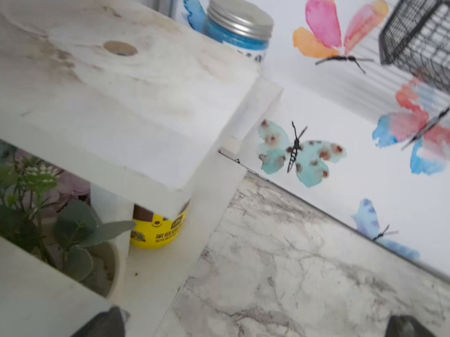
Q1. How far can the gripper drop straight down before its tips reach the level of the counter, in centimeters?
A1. 21 cm

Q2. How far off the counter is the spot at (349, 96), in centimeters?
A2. 17 cm

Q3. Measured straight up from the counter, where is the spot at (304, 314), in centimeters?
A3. 0 cm

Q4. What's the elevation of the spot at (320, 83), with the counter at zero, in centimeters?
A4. 17 cm

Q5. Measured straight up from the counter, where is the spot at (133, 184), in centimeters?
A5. 22 cm

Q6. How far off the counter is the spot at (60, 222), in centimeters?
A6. 10 cm

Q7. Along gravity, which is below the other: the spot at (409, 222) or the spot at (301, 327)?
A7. The spot at (301, 327)

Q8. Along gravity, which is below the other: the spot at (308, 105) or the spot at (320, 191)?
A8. The spot at (320, 191)

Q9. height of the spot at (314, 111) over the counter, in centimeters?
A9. 13 cm

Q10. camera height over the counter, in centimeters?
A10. 31 cm

